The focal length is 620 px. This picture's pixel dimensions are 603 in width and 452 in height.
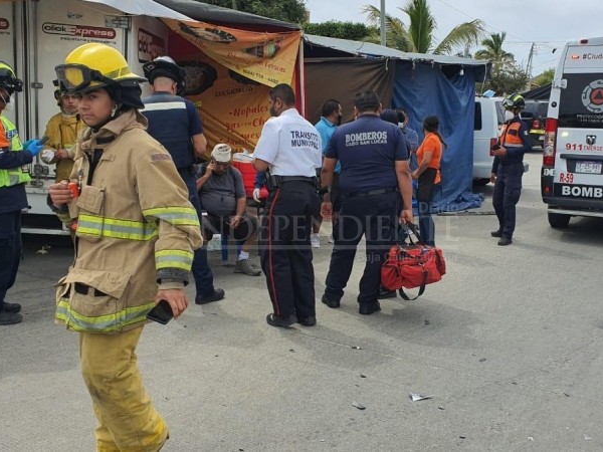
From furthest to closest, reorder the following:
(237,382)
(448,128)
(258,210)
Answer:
(448,128) > (258,210) > (237,382)

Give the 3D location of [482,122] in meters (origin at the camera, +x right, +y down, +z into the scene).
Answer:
(3.67, -2.10, 12.55)

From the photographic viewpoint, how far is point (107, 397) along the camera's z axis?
246 cm

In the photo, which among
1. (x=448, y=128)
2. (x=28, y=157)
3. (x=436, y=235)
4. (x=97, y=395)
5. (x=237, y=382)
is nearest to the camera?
(x=97, y=395)

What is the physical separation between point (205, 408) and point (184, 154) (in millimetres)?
2279

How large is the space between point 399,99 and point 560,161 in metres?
3.28

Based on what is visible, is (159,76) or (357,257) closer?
(159,76)

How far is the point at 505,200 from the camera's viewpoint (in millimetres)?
8064

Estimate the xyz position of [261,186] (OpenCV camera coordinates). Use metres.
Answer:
(-0.42, -0.42, 6.65)

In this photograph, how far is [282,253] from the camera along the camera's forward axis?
486cm

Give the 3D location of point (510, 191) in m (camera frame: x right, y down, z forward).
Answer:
(2.67, -0.44, 7.93)

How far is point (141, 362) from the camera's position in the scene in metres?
4.18

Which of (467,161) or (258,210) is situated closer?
(258,210)

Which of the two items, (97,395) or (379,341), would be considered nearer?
(97,395)

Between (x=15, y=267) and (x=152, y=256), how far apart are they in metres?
2.98

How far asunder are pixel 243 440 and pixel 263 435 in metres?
0.11

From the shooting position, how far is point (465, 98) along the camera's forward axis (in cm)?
1135

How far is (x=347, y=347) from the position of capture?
4.52 m

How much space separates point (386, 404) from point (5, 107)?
139 inches

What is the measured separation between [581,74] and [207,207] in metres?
5.11

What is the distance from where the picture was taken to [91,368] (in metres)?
2.45

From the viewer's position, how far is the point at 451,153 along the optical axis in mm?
11321

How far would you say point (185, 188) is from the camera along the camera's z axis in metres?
2.51
